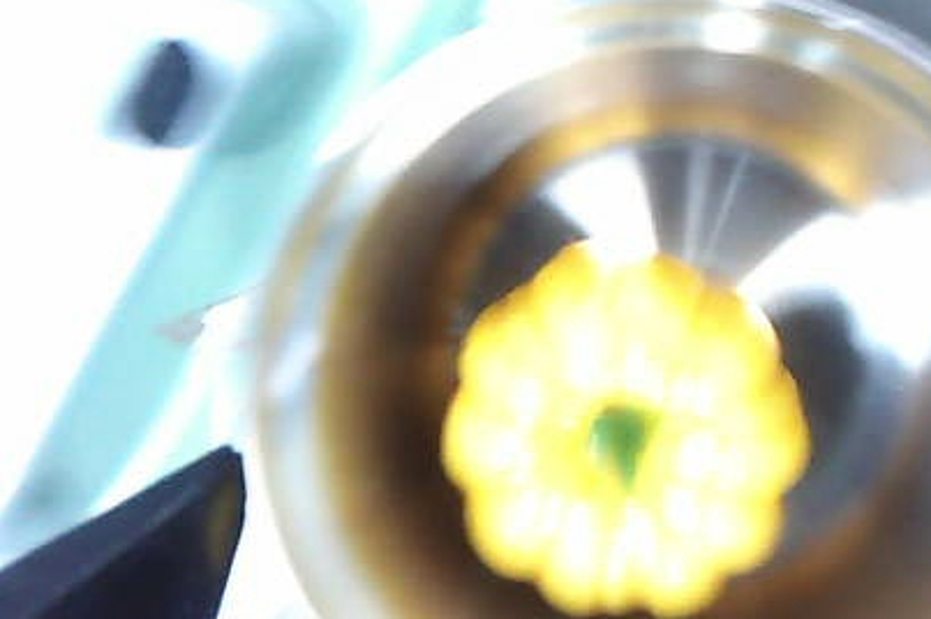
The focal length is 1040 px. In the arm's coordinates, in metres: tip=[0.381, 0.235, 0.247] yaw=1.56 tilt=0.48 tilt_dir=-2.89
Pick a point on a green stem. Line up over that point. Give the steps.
Green stem: pixel (624, 433)
Spot straight below the gripper: (669, 408)
Error right in the image ≈ -0.010 m
Error up in the image ≈ -0.005 m
Image right, in the arm's axes = (cos(yaw), sin(yaw)) = (cos(1.56), sin(1.56)) = (0.011, 1.000)
Image up, in the arm's axes = (-sin(yaw), cos(yaw)) = (-1.000, 0.011)
Move = error right * image right + error up * image up = -0.010 * (0.011, 1.000) + (-0.005) * (-1.000, 0.011) = (0.005, -0.010) m
New position = tip + move = (0.381, 0.235) + (0.005, -0.010) = (0.386, 0.225) m
Length of the move = sqrt(0.005^2 + (-0.010)^2) = 0.011 m
Already lined up (within 0.02 m)? 0.011 < 0.02, so yes
